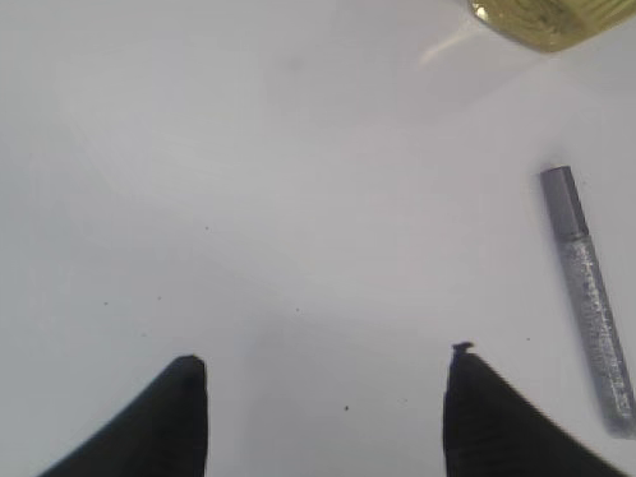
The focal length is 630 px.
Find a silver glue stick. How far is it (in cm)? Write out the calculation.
Position in the image: (590, 300)
Edge pixels: (553, 168), (626, 438)
Size in pixels = sqrt((626 - 553)^2 + (438 - 168)^2) = 280 px
Actual size: about 12.5 cm
Depth = focal length * actual size / size in pixels = 630 * 12.5 / 280 = 28.1 cm
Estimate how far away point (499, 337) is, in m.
0.282
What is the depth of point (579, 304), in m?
0.284
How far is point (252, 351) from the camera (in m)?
0.265
